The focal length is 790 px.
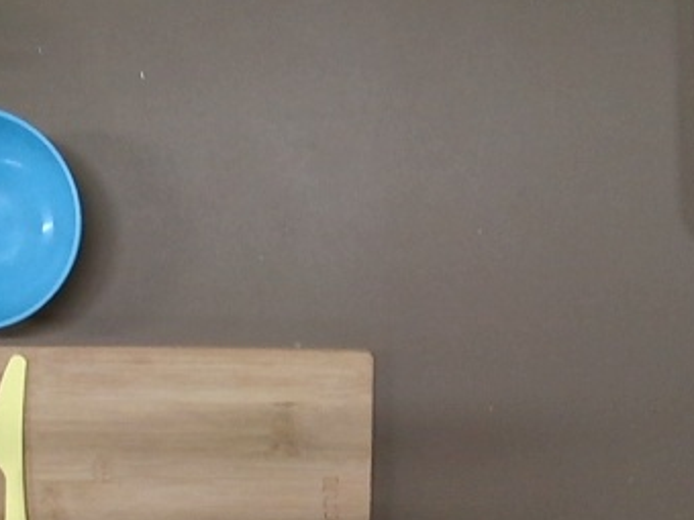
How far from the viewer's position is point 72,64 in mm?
521

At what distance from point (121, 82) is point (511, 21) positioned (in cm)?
25.6

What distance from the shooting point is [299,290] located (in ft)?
1.74

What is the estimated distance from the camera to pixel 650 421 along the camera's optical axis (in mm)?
547

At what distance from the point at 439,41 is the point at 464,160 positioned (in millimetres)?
77

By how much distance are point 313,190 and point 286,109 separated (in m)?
0.06

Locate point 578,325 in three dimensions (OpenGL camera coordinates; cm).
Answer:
(15.3, -4.5, -54.5)

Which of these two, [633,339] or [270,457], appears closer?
[270,457]

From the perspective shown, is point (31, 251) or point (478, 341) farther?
point (478, 341)

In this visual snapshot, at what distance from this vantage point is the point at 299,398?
20.26 inches

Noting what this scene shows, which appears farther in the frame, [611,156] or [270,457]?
[611,156]

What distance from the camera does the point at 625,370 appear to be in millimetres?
546

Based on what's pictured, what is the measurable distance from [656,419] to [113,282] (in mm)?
376

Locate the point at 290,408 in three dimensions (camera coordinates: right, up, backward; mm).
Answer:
(-37, -98, -514)

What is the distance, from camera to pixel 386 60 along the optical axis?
1.766 feet

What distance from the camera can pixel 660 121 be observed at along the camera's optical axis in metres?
0.55

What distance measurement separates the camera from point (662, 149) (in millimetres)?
552

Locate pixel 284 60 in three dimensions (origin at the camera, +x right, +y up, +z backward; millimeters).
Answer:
(-42, 129, -533)

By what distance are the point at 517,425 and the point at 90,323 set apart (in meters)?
0.30

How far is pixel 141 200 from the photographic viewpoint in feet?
1.71

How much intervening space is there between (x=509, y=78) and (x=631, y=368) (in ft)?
0.68
